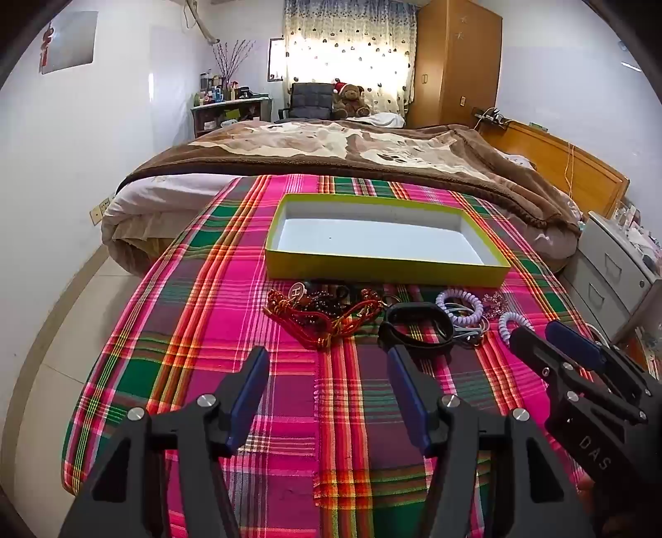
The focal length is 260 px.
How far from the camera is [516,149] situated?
48.16 inches

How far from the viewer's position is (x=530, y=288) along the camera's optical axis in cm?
27.0

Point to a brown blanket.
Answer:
(331, 149)

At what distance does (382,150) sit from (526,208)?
0.68 meters

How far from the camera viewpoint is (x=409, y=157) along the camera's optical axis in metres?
1.02

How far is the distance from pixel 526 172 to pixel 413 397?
121.5 cm

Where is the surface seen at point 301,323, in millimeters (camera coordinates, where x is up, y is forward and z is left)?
(-32, 210, 21)

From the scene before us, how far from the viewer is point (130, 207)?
0.53 meters

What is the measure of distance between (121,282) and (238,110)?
2035mm

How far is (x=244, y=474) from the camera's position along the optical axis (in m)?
0.12

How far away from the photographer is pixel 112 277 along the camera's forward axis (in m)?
0.95

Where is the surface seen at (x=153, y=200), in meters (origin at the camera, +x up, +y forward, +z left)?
(0.226, 0.540, 0.465)

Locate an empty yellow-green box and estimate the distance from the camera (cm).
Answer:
[385,271], 24.5 cm

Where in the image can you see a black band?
[418, 323]

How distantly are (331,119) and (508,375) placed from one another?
255.1 cm

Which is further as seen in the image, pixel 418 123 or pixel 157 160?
pixel 418 123

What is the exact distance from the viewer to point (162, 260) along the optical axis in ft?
0.86

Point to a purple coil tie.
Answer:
(459, 302)

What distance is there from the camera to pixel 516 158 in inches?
44.16

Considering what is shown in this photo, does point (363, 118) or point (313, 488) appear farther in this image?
point (363, 118)

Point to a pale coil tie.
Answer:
[511,325]

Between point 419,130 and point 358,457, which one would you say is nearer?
point 358,457

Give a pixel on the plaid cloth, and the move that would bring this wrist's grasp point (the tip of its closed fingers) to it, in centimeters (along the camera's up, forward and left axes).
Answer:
[207, 311], offset (1.1, 8.5, 11.0)
